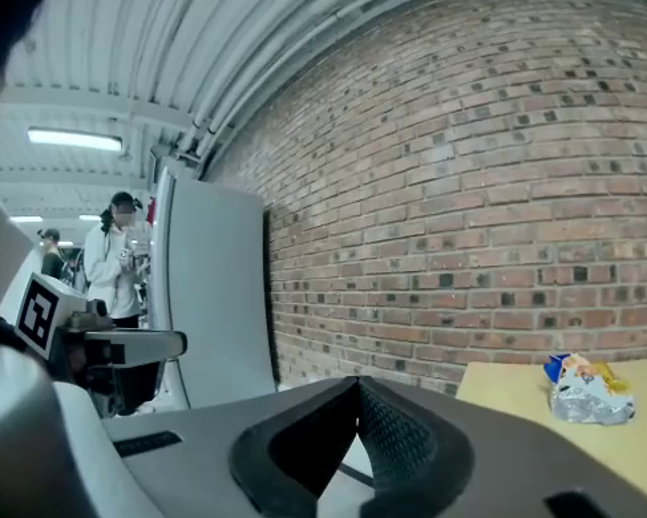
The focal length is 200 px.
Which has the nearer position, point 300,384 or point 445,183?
point 445,183

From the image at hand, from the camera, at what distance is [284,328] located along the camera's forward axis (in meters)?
1.098

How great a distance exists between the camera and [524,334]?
349 mm

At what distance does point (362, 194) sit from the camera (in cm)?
76.2

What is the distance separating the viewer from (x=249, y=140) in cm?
165.4

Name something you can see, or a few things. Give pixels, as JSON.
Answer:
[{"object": "wrapper", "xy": [586, 392]}]

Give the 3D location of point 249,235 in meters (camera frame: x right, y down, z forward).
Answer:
(-0.412, -0.130, 1.110)

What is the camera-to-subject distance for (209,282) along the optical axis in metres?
0.929

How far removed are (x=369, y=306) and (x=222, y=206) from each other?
87.8 cm

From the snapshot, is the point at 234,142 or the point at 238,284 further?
the point at 234,142

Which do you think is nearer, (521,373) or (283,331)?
(521,373)

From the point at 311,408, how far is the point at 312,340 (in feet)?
3.024

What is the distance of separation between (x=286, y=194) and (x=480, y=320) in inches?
43.06

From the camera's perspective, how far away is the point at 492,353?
0.404 meters

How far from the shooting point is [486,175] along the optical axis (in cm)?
44.6

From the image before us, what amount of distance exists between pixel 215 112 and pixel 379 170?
1.945 m

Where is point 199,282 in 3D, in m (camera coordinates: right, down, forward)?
(-0.585, 0.099, 0.897)

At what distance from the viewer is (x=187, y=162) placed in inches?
92.54
